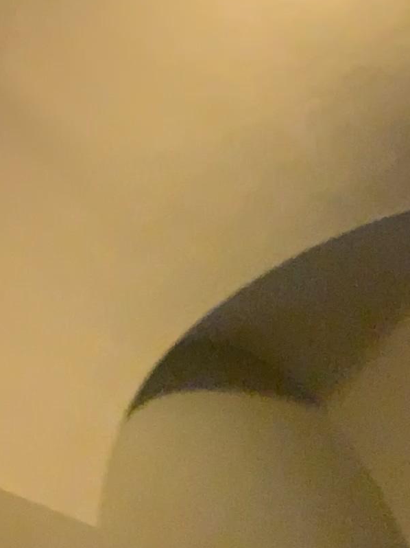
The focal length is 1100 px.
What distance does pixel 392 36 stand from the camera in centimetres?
391

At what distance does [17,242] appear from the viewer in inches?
144

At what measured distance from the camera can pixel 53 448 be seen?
12.1 ft

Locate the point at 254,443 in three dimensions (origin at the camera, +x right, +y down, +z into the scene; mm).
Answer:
(221, 766, 4949)

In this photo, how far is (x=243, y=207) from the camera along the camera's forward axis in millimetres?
4212

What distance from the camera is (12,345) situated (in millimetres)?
3634

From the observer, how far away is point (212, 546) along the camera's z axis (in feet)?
14.0

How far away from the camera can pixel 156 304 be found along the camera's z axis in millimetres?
4125

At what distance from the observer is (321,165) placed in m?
4.27

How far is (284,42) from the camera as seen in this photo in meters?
3.83
